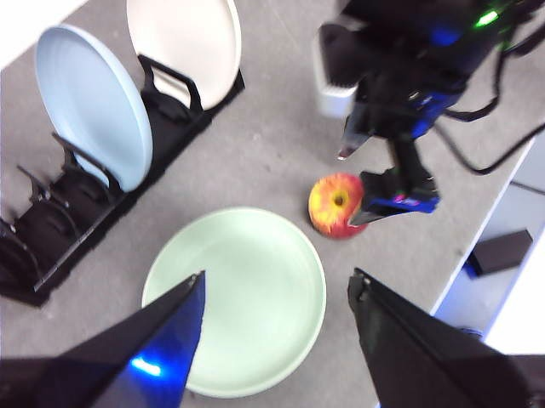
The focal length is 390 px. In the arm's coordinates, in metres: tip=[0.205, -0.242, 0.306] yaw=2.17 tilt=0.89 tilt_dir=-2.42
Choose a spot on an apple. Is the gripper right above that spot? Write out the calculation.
Apple: at (335, 197)
Going straight down, the gripper lands at: (325, 379)
Gap right in the picture: about 0.027 m
Gap up in the picture: about 0.171 m
Picture right, in the arm's axes = (cos(yaw), sin(yaw)) = (cos(2.17), sin(2.17)) = (-0.564, 0.826)
Picture up, in the arm's axes = (-sin(yaw), cos(yaw)) = (-0.826, -0.564)
Move = gap right * picture right + gap up * picture up = 0.027 * (-0.564, 0.826) + 0.171 * (-0.826, -0.564) = (-0.156, -0.074) m
New position = tip + move = (0.205, -0.242) + (-0.156, -0.074) = (0.049, -0.316) m
Length of the move = sqrt((-0.156)^2 + (-0.074)^2) = 0.173 m
Lined up (within 0.02 m)? 0.173 >= 0.02, so no
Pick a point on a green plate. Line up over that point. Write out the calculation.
Green plate: at (266, 280)
Going straight down, the gripper lands at: (325, 379)
Gap right in the picture: about -0.061 m
Gap up in the picture: about 0.104 m
Picture right, in the arm's axes = (cos(yaw), sin(yaw)) = (cos(2.17), sin(2.17)) = (-0.564, 0.826)
Picture up, in the arm's axes = (-sin(yaw), cos(yaw)) = (-0.826, -0.564)
Move = gap right * picture right + gap up * picture up = -0.061 * (-0.564, 0.826) + 0.104 * (-0.826, -0.564) = (-0.051, -0.109) m
New position = tip + move = (0.205, -0.242) + (-0.051, -0.109) = (0.154, -0.351) m
Length of the move = sqrt((-0.051)^2 + (-0.109)^2) = 0.120 m
Lined up to begin with (within 0.02 m)? 0.120 >= 0.02, so no
